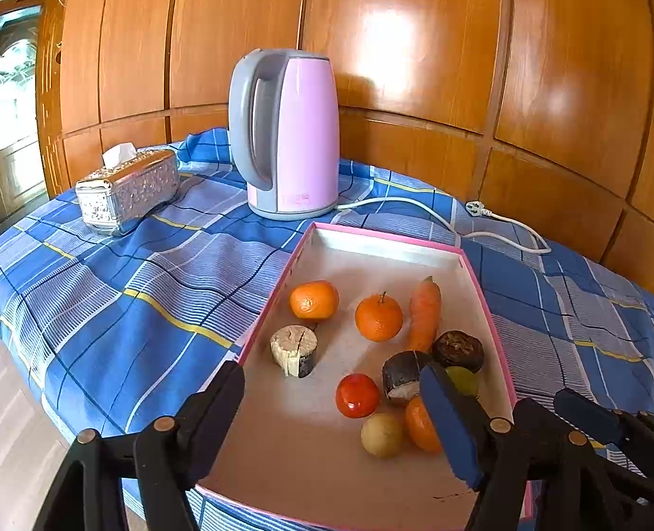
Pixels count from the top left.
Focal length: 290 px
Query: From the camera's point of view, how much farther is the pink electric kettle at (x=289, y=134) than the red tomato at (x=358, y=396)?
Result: Roughly 0.179 metres.
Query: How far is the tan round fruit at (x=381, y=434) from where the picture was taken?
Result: Roughly 0.142 metres.
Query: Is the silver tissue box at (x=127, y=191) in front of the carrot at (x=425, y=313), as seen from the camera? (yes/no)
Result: No.
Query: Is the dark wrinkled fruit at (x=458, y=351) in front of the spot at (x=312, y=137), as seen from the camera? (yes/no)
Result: Yes.
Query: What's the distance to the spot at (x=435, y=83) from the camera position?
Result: Roughly 0.435 metres.
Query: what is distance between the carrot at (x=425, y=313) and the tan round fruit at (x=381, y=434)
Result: Roughly 0.117 metres.
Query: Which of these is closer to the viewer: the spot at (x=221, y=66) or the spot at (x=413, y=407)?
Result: The spot at (x=413, y=407).
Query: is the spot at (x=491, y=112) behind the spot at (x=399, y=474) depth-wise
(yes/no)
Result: Yes.
